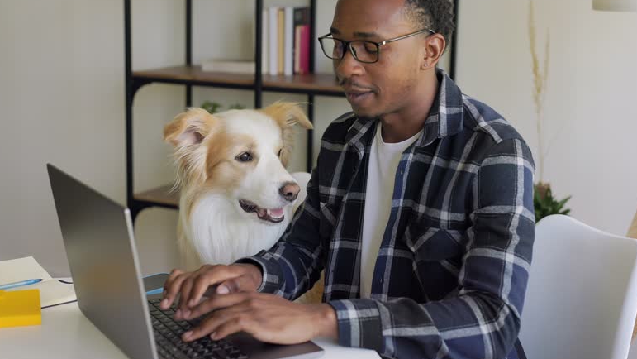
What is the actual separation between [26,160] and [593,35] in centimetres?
258

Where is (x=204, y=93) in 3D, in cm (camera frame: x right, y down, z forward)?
(-47, -35, 339)

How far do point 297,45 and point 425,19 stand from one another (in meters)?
1.55

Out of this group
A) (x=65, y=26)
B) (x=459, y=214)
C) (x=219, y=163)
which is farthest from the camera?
(x=65, y=26)

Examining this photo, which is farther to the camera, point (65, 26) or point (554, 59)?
point (65, 26)

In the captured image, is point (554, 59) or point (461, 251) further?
point (554, 59)

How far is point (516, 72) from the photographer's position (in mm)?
2817

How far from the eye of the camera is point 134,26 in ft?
11.3

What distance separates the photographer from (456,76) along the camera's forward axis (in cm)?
291

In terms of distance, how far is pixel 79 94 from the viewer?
364 centimetres

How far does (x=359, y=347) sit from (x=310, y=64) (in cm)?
203

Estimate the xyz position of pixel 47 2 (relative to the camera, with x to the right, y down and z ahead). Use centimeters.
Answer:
(-120, -78, 361)

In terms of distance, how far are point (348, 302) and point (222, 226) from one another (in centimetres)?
95

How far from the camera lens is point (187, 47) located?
132 inches

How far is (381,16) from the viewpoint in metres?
1.44

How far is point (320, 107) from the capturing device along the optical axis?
125 inches

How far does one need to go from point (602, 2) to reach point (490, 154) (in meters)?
1.03

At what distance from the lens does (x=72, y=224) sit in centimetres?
124

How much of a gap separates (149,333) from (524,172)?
67cm

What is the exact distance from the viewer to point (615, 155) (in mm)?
2723

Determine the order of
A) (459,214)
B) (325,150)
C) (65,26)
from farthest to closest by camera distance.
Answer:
(65,26) > (325,150) > (459,214)

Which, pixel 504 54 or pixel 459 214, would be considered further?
pixel 504 54

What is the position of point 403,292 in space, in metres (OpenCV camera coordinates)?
(0.16, 0.21, 1.52)
